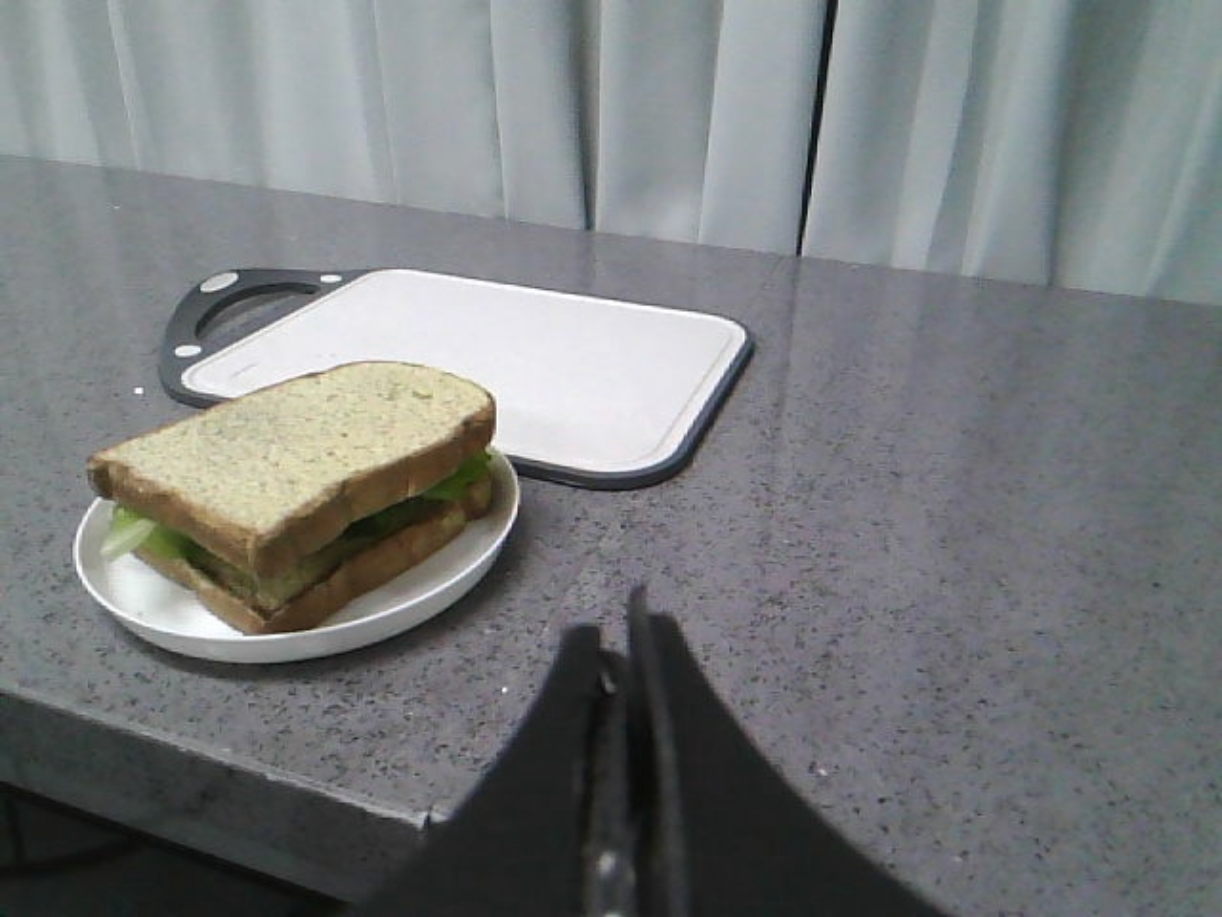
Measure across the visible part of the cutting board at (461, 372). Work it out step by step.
Physical size: about 35.9 cm
Edges: (166, 329), (714, 409)
Apparent size = sqrt((714 - 166)^2 + (409 - 329)^2) = 554 px
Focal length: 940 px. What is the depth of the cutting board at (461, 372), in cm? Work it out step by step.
Depth = focal length * physical size / apparent size = 940 * 35.9 / 554 = 60.9 cm
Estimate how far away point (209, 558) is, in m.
0.368
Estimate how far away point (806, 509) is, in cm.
46.0
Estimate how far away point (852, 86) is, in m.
0.748
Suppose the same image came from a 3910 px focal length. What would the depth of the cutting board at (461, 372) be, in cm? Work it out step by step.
Depth = focal length * physical size / apparent size = 3910 * 35.9 / 554 = 253.4 cm
